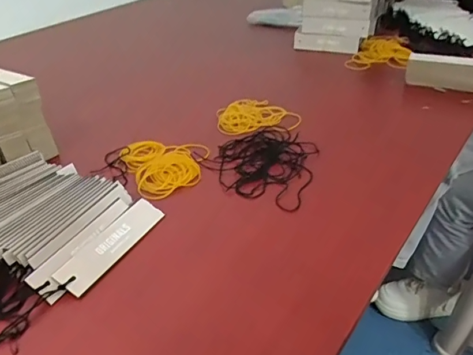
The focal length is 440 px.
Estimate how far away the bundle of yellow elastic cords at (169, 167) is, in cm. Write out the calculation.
Edge pixels: (118, 153), (206, 159)
Actual span ≈ 11.1 cm
Span in the image = sqrt((206 - 118)^2 + (159 - 153)^2) = 88 px
Distance from the camera = focal length * actual span / span in the image = 440 * 11.1 / 88 = 55.5 cm
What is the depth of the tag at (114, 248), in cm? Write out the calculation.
Edge pixels: (65, 287), (153, 205)
Actual span ≈ 11.8 cm
Span in the image = sqrt((153 - 65)^2 + (287 - 205)^2) = 120 px
Distance from the camera = focal length * actual span / span in the image = 440 * 11.8 / 120 = 43.3 cm
